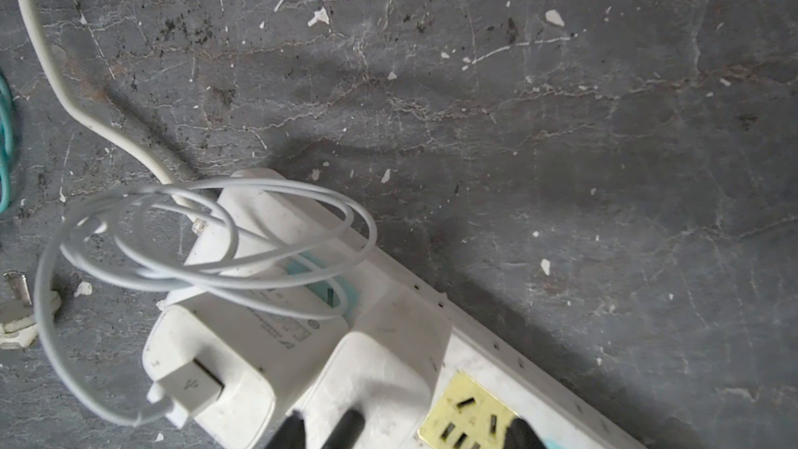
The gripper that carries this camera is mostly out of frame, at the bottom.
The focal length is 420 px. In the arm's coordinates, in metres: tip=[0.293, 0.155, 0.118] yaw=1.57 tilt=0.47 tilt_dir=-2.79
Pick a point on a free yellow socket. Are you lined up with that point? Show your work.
Free yellow socket: pixel (465, 428)
Spot straight below the gripper: (427, 386)
Error right in the image ≈ 0.009 m
Error up in the image ≈ -0.041 m
Image right, in the arm's axes = (cos(yaw), sin(yaw)) = (cos(1.57), sin(1.57)) = (0.001, 1.000)
Image up, in the arm's axes = (-sin(yaw), cos(yaw)) = (-1.000, 0.001)
Move = error right * image right + error up * image up = 0.009 * (0.001, 1.000) + (-0.041) * (-1.000, 0.001) = (0.041, 0.009) m
New position = tip + move = (0.293, 0.155) + (0.041, 0.009) = (0.334, 0.164) m
Distance to move = sqrt(0.041^2 + 0.009^2) = 0.042 m
Lined up (within 0.02 m)? 0.042 >= 0.02, so no
